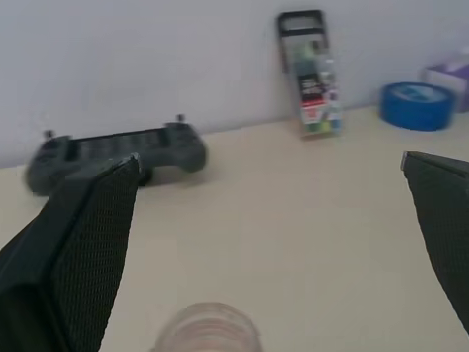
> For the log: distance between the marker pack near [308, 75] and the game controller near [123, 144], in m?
0.295 metres
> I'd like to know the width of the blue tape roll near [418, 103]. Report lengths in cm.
11.6 centimetres
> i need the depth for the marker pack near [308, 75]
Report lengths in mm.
615 millimetres
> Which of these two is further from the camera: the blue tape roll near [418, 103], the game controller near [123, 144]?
The blue tape roll
